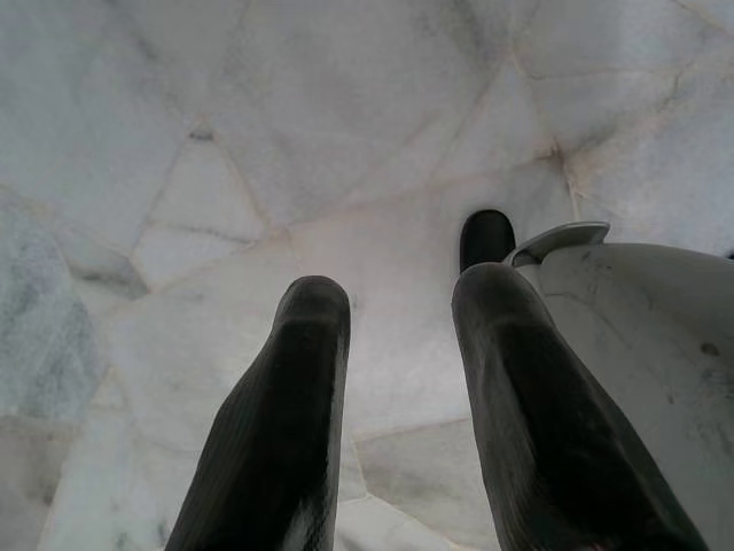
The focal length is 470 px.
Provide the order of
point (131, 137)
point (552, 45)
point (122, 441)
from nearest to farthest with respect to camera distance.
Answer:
1. point (552, 45)
2. point (131, 137)
3. point (122, 441)

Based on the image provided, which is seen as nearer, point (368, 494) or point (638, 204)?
point (638, 204)

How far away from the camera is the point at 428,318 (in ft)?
2.042

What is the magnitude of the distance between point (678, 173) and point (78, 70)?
0.778m

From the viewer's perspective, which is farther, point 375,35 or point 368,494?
point 368,494

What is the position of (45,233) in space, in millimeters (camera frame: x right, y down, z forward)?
(-460, -58, 655)

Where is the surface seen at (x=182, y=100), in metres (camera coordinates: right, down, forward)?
(-0.246, -0.227, 0.606)

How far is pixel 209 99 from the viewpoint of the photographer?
0.603m

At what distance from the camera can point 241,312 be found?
0.649 m

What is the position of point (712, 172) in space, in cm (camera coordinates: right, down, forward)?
(41.7, -12.5, 56.8)

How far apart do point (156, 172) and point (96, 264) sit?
6.32 inches

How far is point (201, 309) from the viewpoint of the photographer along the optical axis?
0.654 m

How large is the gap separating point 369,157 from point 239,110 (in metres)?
0.180

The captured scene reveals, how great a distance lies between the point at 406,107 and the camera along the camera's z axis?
1.912ft

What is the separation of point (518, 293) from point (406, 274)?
1.738ft

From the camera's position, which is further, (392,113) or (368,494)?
(368,494)

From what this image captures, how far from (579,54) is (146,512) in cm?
88.5

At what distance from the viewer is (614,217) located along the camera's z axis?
58.4cm

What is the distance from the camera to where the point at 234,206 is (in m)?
0.624

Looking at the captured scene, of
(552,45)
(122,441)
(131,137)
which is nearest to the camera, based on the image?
(552,45)

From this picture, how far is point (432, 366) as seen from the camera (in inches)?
24.90

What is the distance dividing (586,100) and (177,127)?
1.707 feet

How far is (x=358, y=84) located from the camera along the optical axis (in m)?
0.583
